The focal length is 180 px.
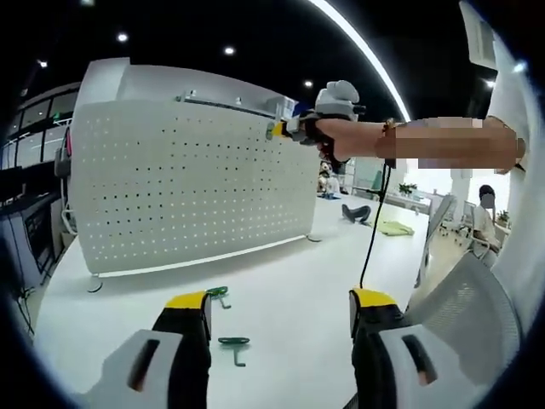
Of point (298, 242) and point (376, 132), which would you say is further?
point (298, 242)

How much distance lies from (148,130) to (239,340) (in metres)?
0.399

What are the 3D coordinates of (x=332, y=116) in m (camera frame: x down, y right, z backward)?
(-0.157, 0.094, -0.268)

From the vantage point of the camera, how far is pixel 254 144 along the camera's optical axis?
1.411ft

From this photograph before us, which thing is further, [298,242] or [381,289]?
[298,242]

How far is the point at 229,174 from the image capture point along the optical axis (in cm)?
41.0

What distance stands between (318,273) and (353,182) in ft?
15.878

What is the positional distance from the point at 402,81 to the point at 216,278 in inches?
154.36

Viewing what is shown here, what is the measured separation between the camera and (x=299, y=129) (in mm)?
311

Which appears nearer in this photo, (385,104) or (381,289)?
(381,289)

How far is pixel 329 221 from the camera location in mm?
876

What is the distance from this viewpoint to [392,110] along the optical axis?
341.1 centimetres

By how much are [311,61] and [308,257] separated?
3.300 m

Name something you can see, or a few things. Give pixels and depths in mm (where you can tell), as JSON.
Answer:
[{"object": "grey chair", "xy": [477, 298]}, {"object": "white table", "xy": [289, 273], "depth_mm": 413}, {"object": "yellow-green cloth", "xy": [390, 229], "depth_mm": 789}, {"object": "white perforated mounting plate", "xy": [187, 187], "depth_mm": 352}]

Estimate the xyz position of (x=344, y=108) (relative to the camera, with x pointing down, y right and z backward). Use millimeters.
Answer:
(-168, 113, -255)

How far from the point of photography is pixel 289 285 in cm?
36.9

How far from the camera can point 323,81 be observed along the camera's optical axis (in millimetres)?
2943

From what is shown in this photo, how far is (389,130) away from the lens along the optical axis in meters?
0.186
